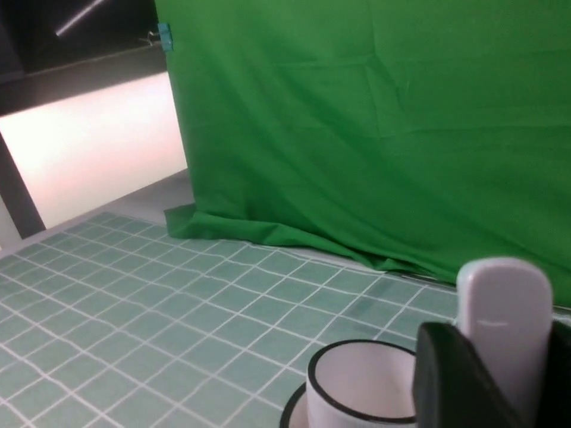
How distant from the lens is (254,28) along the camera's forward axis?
0.574 m

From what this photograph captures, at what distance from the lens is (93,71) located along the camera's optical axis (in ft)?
5.679

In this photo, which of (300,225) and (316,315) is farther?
(300,225)

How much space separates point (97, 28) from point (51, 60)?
0.201 meters

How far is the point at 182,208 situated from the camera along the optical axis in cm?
80.5

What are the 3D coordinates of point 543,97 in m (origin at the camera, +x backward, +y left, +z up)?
(-0.415, -0.198, 0.089)

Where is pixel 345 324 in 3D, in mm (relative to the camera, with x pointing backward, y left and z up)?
(-484, -54, -100)

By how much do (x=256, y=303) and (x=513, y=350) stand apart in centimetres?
44.3

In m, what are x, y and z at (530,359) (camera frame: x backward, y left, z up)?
(-0.107, -0.049, -0.029)

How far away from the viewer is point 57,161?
1678mm

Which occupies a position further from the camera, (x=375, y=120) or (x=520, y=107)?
(x=375, y=120)

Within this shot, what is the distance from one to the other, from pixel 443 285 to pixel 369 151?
14.7cm

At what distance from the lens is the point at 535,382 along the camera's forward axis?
0.108 metres

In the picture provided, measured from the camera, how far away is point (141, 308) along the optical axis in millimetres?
568

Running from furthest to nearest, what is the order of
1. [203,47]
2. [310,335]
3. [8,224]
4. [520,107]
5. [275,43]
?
[8,224] > [203,47] > [275,43] > [310,335] > [520,107]

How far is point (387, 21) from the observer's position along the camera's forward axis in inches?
18.53

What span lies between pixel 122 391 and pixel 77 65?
4.752 ft

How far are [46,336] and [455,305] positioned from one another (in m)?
0.401

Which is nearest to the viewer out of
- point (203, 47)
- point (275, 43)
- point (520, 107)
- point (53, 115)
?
point (520, 107)

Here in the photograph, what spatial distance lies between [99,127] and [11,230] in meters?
0.470

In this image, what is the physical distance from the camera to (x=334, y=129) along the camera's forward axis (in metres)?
0.550

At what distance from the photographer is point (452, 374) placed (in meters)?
0.088

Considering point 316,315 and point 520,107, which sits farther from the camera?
point 316,315
